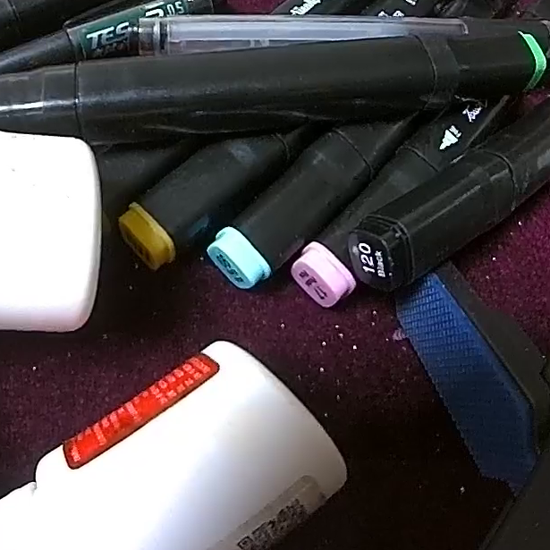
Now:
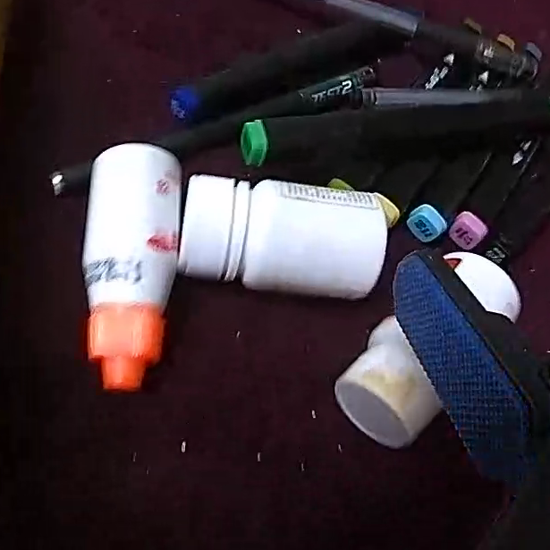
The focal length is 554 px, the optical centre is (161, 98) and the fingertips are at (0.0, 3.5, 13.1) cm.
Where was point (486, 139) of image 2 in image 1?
[392, 99]
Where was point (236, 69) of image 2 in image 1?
out of view
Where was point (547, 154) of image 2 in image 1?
[518, 125]
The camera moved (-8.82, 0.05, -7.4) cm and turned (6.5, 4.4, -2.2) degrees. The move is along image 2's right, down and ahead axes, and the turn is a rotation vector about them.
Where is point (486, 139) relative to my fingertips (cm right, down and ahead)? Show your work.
In image 1: (392, 99)
Lens distortion: too large to triangulate
Estimated depth ≈ 19.0 cm
Right of the camera ≈ 12.8 cm
Down from the camera ≈ 1.6 cm
Offset = (right, down, depth) − fingertips = (12.8, 1.6, 19.0) − (0.0, 3.5, 13.1) = (12.8, -1.9, 5.9) cm
Between the fingers? no
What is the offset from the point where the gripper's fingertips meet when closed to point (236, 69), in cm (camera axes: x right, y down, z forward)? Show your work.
In image 1: out of view, so can't triangulate
Estimated depth ≈ 21.2 cm
Right of the camera = (x − centre x) × depth / focal length = (236 − 161) × 21.2 / 554 = 2.9 cm
Down from the camera = (y − centre y) × depth / focal length = (69 − 98) × 21.2 / 554 = -1.1 cm
Offset = (right, down, depth) − fingertips = (2.9, -1.1, 21.2) − (0.0, 3.5, 13.1) = (2.9, -4.6, 8.1) cm
Between the fingers? no
